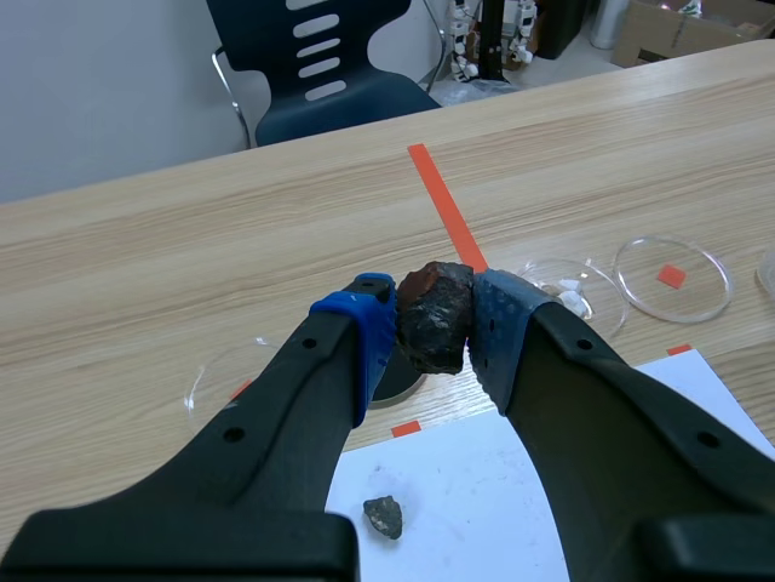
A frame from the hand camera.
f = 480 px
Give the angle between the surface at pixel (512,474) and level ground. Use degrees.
1°.
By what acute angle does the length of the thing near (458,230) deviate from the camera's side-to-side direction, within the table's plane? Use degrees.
75°.
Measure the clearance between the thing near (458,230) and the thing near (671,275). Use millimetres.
142 mm.
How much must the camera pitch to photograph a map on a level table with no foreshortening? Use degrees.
39°.
